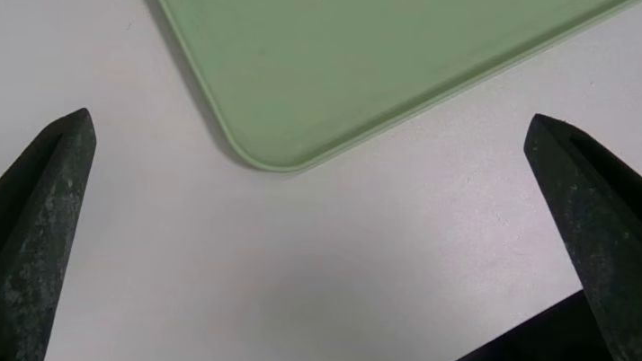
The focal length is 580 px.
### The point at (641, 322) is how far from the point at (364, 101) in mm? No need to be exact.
Just about 263mm.

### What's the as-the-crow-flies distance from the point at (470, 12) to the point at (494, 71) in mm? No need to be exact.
Roughly 39mm in a straight line.

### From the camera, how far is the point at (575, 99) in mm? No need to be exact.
The depth is 373mm.

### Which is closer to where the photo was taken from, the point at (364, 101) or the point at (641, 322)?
Going with the point at (641, 322).

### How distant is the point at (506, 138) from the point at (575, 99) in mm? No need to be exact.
Close to 52mm.

